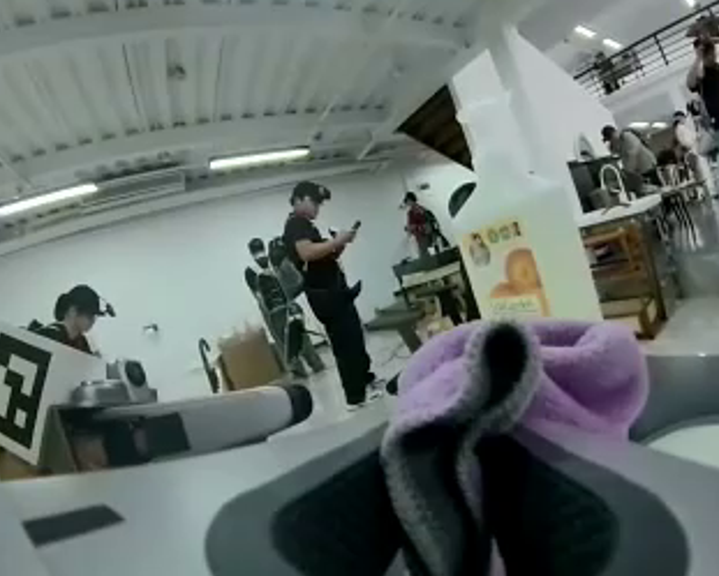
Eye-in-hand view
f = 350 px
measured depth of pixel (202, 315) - 461.3cm.
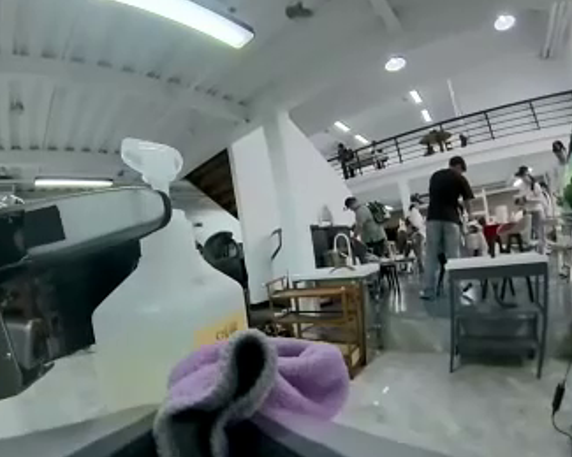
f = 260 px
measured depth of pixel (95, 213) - 10.6cm.
